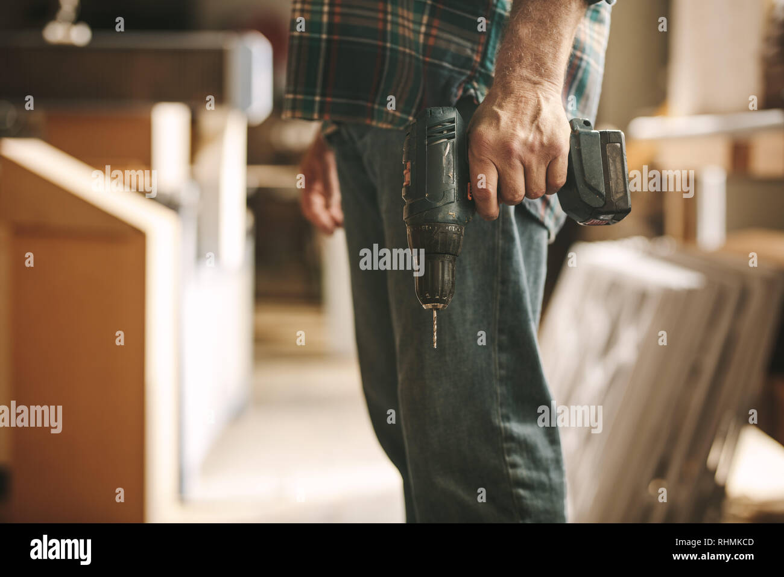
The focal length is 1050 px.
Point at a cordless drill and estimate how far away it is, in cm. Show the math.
Pixel: (455, 196)
Endpoints: (403, 210), (624, 161)
Apparent size = √((624 - 403)² + (210 - 161)²) = 226 px
Actual size ≈ 20.9 cm
Depth = focal length · actual size / apparent size = 1050 · 20.9 / 226 = 97.1 cm
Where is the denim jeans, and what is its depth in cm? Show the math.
Pixel: (465, 375)
Endpoints: (378, 130), (506, 519)
Apparent size = √((506 - 378)² + (519 - 130)²) = 410 px
Actual size ≈ 41.2 cm
Depth = focal length · actual size / apparent size = 1050 · 41.2 / 410 = 105.5 cm
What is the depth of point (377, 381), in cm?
121.5
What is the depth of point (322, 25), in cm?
113.5
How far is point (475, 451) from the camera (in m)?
1.050
